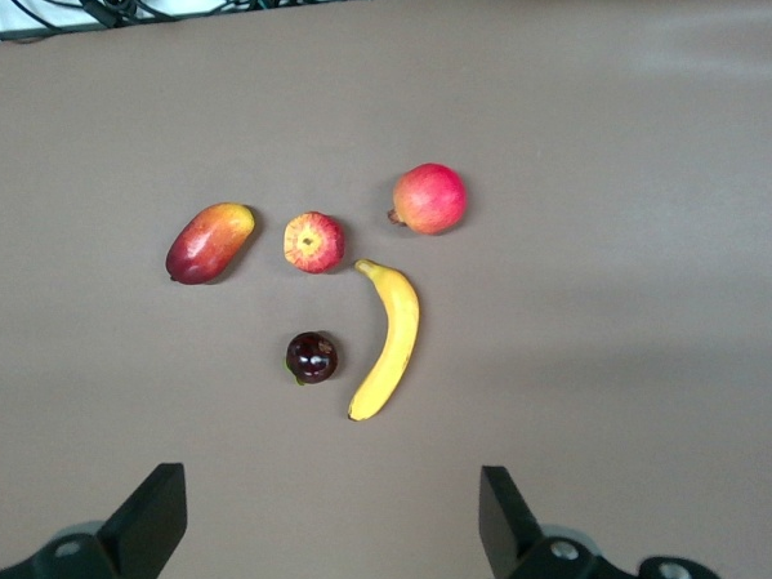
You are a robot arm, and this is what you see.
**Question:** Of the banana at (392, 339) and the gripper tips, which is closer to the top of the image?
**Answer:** the banana at (392, 339)

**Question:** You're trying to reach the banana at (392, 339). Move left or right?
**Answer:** right

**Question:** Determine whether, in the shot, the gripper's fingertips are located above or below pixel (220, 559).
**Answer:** above

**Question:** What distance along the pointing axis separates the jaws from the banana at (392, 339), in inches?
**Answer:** 15.9 inches

